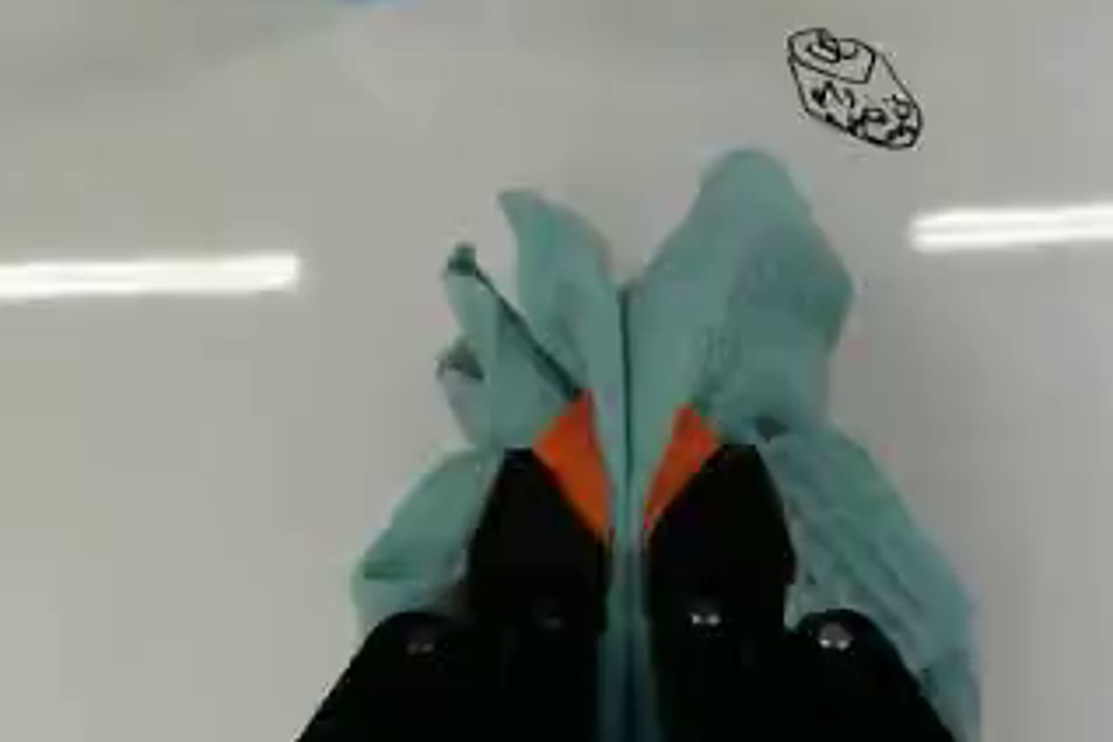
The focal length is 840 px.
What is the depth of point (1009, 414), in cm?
33.3
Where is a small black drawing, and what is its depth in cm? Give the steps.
Location: (848, 82)
Edges: (789, 55), (923, 123)
Size in the image = sqrt((923 - 789)**2 + (123 - 55)**2) = 150 px
Physical size ~ 7.0 cm
Depth = focal length * physical size / size in the image = 840 * 7.0 / 150 = 39.2 cm
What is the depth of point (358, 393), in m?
0.356
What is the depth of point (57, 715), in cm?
31.9
